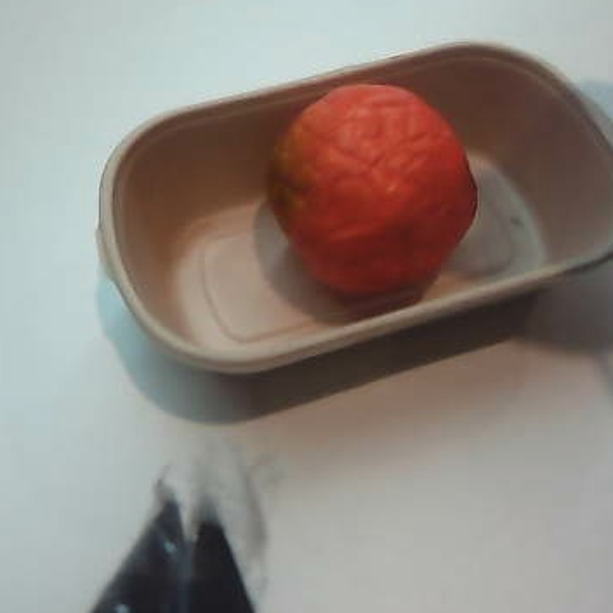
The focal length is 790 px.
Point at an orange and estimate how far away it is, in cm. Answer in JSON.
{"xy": [372, 190], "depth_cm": 26.0}
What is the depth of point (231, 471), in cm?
27.3
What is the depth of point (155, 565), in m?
0.083
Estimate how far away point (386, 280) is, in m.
0.283
